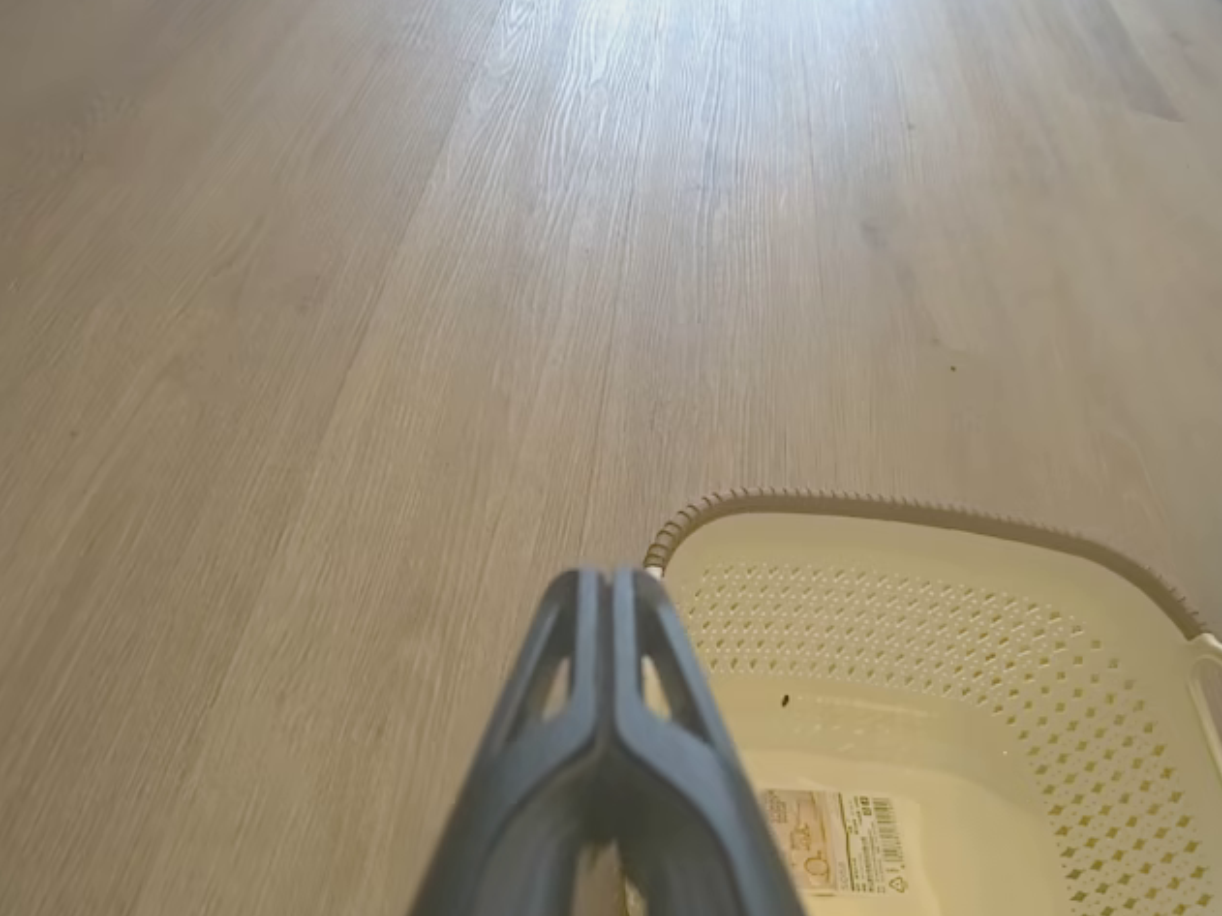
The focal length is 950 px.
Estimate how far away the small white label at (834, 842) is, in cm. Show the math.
Real size ≈ 5.4 cm
Opposite edges: (834, 793), (834, 893)
Size in the image = 893 - 793 = 100 px
Depth = focal length × real size / size in the image = 950 × 5.4 / 100 = 51.3 cm
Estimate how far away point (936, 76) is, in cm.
123.1
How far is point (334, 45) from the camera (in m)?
1.005
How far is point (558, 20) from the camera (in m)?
1.135
